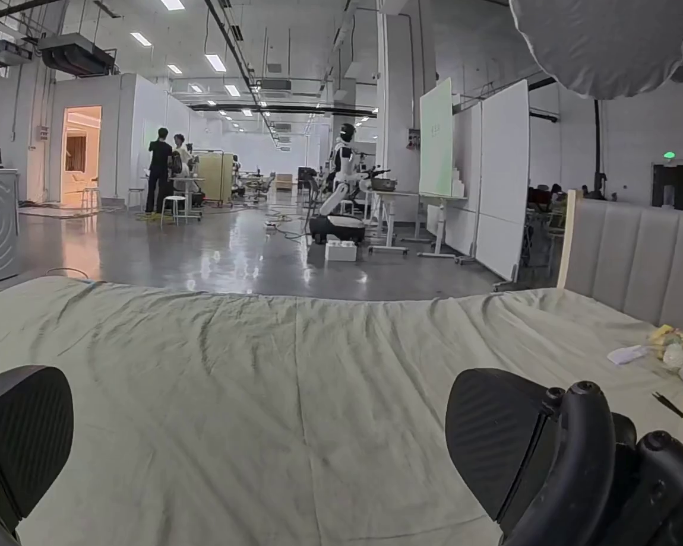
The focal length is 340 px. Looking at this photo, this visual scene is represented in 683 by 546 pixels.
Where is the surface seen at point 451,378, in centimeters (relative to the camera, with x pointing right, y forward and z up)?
(22.4, 65.3, -21.4)

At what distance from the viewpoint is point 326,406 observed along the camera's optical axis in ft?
1.800

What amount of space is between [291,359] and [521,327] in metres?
0.637

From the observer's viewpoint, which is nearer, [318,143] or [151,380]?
[151,380]

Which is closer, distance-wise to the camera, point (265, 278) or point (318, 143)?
point (265, 278)

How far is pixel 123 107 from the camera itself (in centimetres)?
533.6

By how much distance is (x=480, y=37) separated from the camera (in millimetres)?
6418

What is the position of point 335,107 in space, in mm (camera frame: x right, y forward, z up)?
(-28, 7225, 3815)

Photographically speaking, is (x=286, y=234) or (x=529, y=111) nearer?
(x=529, y=111)

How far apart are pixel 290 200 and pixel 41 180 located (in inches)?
223.94

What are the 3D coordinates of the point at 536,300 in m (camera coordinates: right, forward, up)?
(0.689, 1.098, -0.121)

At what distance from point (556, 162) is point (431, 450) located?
1027.3 cm

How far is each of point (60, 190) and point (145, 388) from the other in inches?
302.01

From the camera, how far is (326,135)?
7.283 m

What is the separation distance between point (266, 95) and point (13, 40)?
6.183 m

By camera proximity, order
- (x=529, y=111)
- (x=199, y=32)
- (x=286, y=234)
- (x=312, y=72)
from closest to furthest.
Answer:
(x=529, y=111) → (x=286, y=234) → (x=199, y=32) → (x=312, y=72)

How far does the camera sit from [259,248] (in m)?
3.965

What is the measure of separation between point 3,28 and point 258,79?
19.903ft

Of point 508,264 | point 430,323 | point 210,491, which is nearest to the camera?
point 210,491

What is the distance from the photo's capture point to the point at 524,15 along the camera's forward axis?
91.7 cm

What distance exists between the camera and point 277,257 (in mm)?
3654

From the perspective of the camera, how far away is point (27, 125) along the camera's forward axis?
4.371 m

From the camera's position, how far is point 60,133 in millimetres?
5102
